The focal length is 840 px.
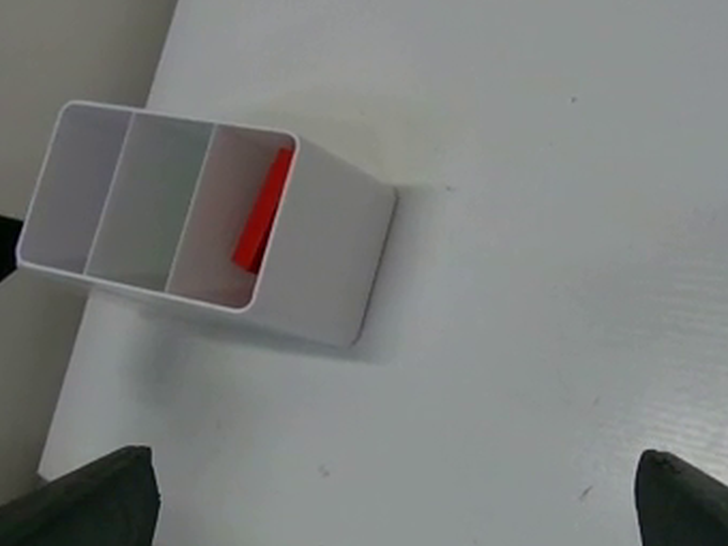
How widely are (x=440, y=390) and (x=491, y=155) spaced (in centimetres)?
11.9

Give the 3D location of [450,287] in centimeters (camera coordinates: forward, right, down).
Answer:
(41.0, 4.2, 0.8)

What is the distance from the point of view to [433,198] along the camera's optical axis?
440mm

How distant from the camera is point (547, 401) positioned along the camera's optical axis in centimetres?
34.2

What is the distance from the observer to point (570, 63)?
0.396m

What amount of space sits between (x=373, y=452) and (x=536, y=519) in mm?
109

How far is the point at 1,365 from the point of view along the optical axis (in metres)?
0.765

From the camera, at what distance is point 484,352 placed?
37.8 centimetres

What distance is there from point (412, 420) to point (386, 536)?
0.056 meters

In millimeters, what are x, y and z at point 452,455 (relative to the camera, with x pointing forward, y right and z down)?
(373, 40, 82)

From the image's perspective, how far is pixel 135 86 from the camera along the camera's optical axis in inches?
33.05

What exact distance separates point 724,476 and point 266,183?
0.264m

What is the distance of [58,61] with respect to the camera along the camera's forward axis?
2.621ft

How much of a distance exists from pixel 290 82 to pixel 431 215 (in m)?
0.208

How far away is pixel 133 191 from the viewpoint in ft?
1.537

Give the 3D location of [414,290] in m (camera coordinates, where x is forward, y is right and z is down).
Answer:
(0.429, 0.026, 0.009)

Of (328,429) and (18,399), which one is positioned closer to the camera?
(328,429)

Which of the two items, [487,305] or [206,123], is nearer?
[487,305]

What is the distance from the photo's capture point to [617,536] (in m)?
0.297

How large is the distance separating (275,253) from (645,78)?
0.186 m

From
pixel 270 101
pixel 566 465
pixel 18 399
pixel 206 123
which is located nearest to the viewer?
pixel 566 465

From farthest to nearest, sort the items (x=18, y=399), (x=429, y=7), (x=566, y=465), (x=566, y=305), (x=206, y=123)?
(x=18, y=399), (x=429, y=7), (x=206, y=123), (x=566, y=305), (x=566, y=465)

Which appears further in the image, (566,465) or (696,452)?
(566,465)
